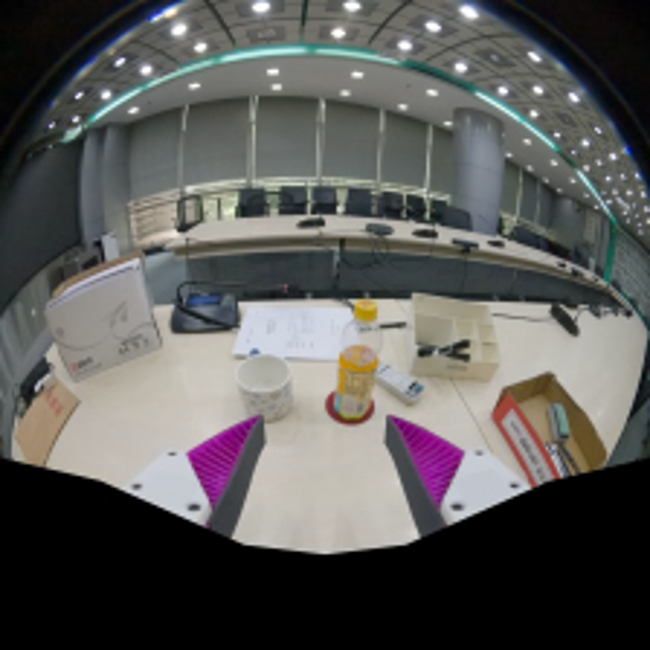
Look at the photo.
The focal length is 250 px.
If this image were projected onto a see-through screen, is the cardboard box located at [520, 413] on the right or left for viewers on the projector's side? right
Tapping the small bottle located at [361, 338] on its left side as the camera sees it: will that move the small bottle located at [361, 338] away from the white cup? yes
If this photo were flipped left-to-right, would the white cup appear to the right or left of the small bottle located at [361, 338]? right
If something struck the cardboard box located at [520, 413] on its left as seen in the photo, would the cardboard box located at [520, 413] move toward the edge or the middle of the frame? the edge
